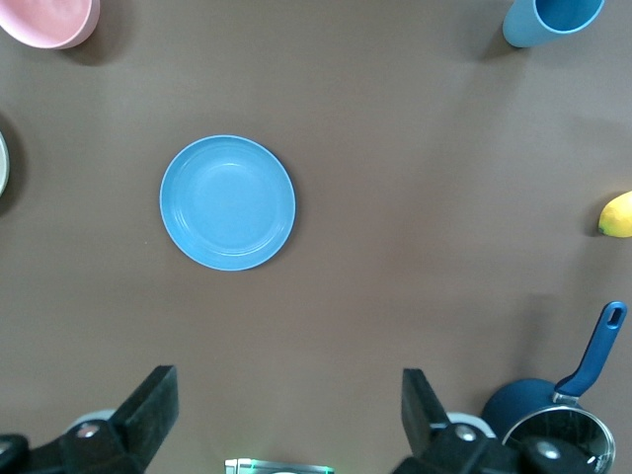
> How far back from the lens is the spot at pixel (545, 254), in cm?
about 58.9cm
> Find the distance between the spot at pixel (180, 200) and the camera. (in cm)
about 57.4cm
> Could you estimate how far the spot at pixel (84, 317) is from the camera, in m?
about 0.628m
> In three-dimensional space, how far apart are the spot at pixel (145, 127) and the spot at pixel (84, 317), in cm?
about 32.9cm
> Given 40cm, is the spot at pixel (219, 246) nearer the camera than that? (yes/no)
no
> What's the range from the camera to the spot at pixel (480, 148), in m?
about 0.558m
